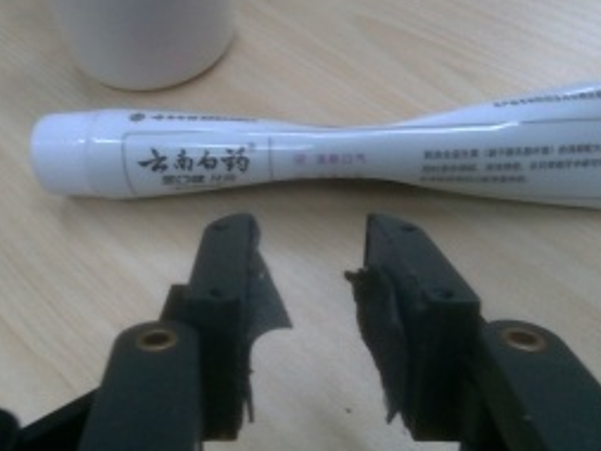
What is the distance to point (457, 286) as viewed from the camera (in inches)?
3.09

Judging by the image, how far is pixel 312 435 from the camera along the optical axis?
0.437 feet

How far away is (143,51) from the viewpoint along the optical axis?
7.27 inches

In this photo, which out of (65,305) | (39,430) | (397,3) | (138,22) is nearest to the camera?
(39,430)

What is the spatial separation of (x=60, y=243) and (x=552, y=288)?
0.502 feet

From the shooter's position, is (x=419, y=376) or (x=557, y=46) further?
(x=557, y=46)

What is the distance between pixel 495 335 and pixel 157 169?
11.0cm

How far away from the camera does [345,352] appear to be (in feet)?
0.476

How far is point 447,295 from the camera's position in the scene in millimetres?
77

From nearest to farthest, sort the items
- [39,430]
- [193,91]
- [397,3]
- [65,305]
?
1. [39,430]
2. [65,305]
3. [193,91]
4. [397,3]

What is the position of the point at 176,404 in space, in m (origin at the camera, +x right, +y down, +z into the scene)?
(-0.014, 0.021, 0.059)

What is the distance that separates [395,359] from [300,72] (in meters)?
0.150

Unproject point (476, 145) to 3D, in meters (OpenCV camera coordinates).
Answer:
(0.048, -0.022, 0.147)

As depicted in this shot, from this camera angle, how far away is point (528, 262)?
0.161 meters

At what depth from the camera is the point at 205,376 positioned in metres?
0.075

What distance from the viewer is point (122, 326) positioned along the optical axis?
149mm

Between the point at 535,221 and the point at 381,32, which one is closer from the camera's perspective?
the point at 535,221

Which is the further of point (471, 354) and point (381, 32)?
point (381, 32)

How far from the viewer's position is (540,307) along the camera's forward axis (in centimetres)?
15.3

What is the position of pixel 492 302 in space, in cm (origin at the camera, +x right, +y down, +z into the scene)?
(5.5, 2.2, 15.4)

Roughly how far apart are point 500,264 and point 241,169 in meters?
0.083

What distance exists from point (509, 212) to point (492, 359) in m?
0.113

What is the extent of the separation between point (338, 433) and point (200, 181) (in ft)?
0.263
